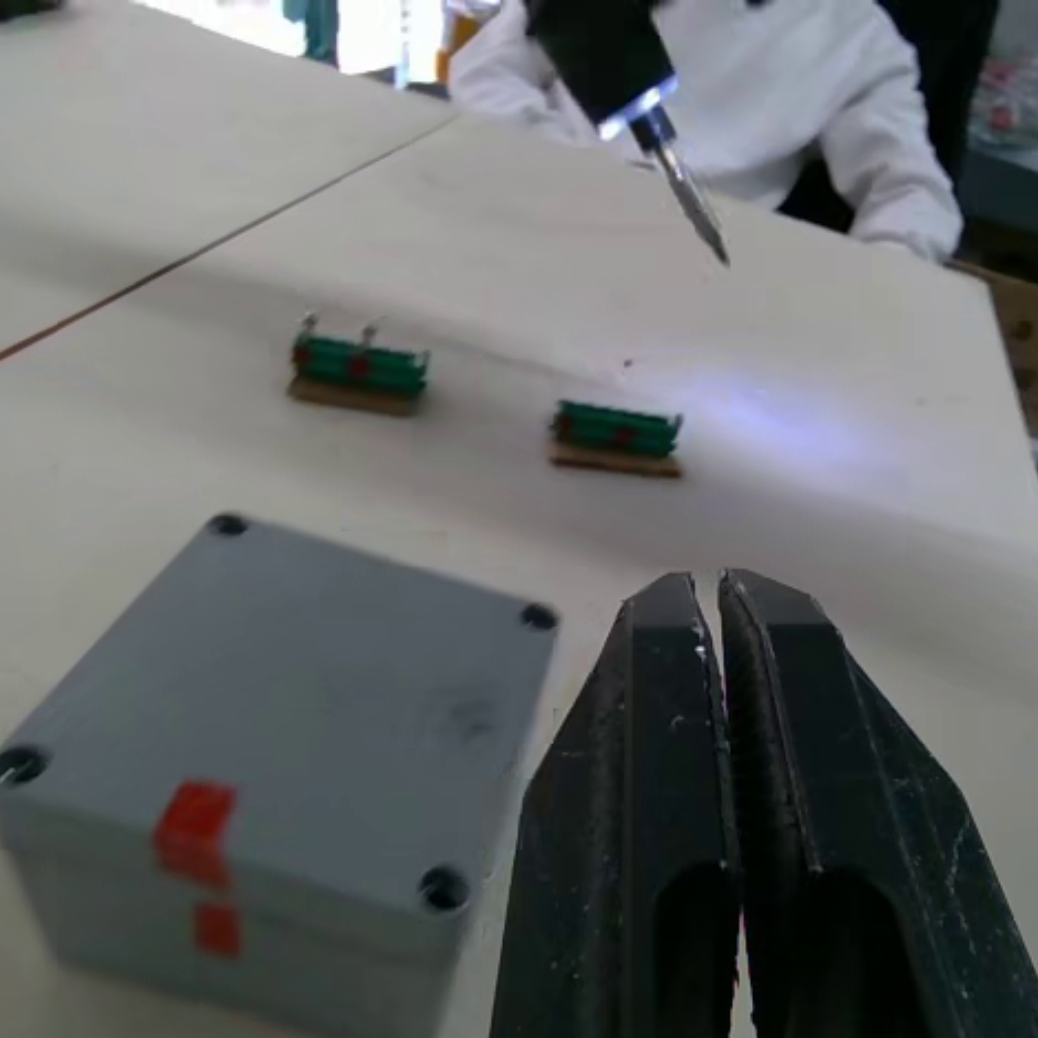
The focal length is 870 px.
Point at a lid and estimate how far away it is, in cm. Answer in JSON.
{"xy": [279, 684], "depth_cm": 15.2}
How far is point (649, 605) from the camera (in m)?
0.085
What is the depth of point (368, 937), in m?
0.133
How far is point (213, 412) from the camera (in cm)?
29.0
